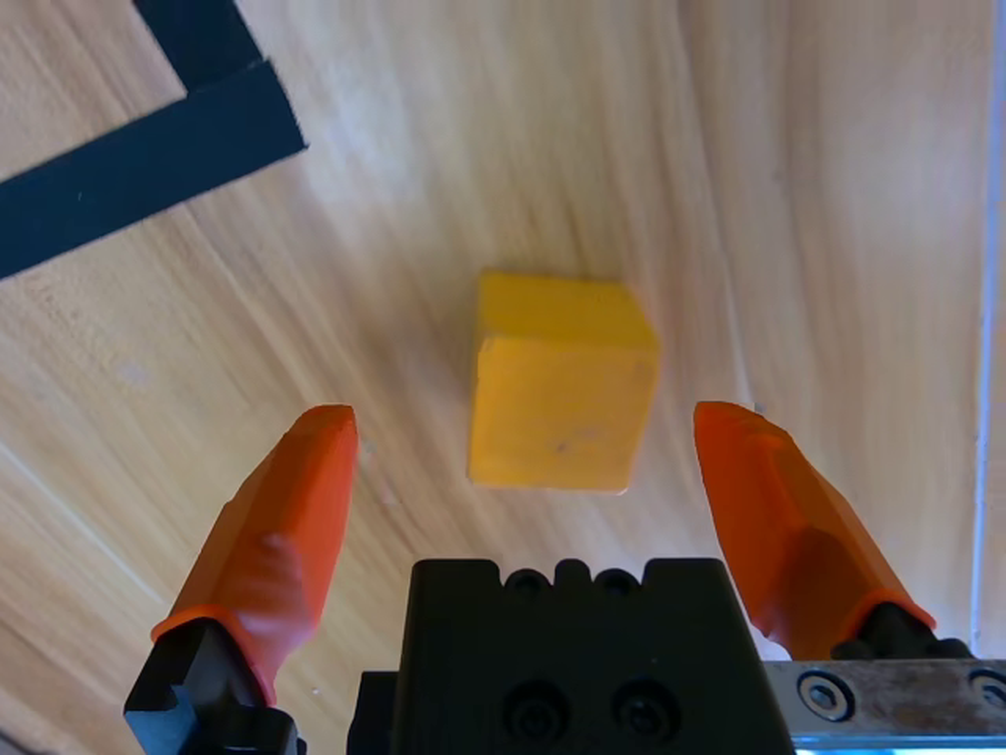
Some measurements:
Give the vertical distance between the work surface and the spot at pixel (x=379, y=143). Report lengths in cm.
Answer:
Roughly 0.0 cm.
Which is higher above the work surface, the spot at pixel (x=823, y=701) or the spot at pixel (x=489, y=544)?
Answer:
The spot at pixel (x=823, y=701).
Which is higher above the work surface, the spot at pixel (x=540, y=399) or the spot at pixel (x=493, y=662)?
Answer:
The spot at pixel (x=493, y=662).
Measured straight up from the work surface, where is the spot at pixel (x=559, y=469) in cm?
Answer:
Roughly 3.9 cm.
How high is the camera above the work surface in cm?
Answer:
Roughly 15.4 cm.
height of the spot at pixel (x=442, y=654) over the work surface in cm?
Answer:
Roughly 11.0 cm.
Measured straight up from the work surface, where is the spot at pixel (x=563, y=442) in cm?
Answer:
Roughly 3.9 cm.
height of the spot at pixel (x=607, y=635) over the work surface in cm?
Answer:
Roughly 10.8 cm.
